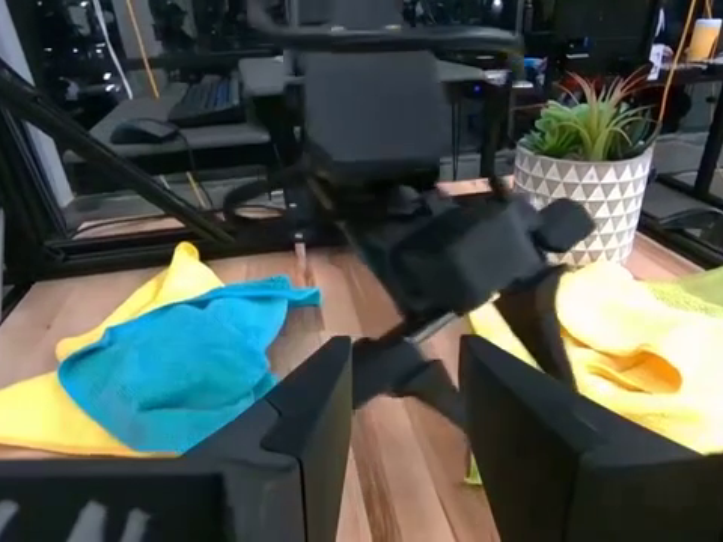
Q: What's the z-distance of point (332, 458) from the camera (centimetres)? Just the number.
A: 7.7
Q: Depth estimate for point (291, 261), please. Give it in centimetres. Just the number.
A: 57.8
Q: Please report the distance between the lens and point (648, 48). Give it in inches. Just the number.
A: 92.5
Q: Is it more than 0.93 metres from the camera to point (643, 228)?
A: nope
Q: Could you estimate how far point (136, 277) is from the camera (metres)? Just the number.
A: 0.556
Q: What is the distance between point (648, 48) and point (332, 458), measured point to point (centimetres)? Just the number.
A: 288.7
